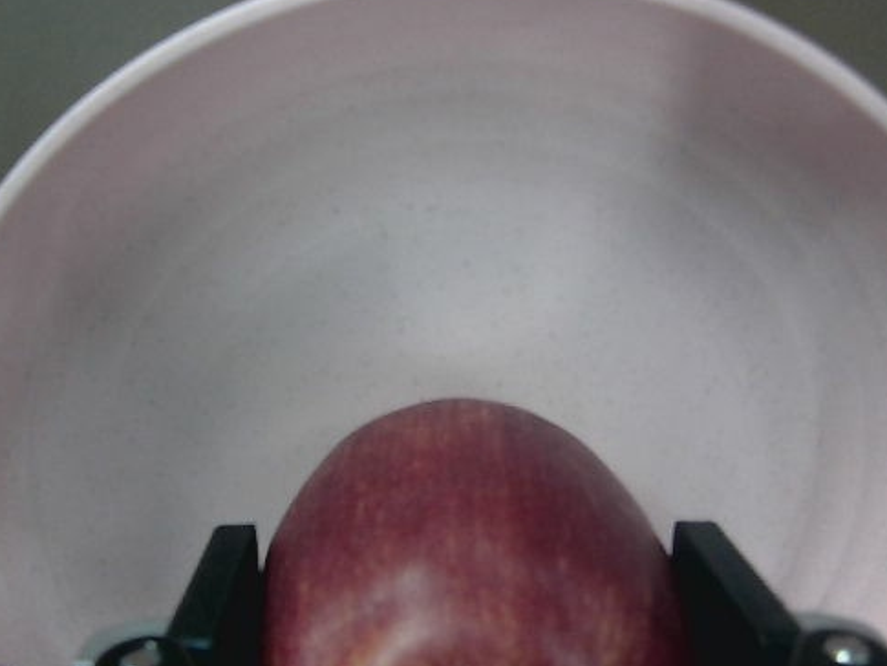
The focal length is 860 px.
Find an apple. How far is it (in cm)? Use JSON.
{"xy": [474, 630], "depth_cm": 10.5}
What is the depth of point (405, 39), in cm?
12.7
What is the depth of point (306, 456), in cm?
16.9
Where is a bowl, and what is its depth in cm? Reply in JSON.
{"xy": [573, 191], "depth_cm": 14.7}
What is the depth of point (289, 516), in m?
0.137
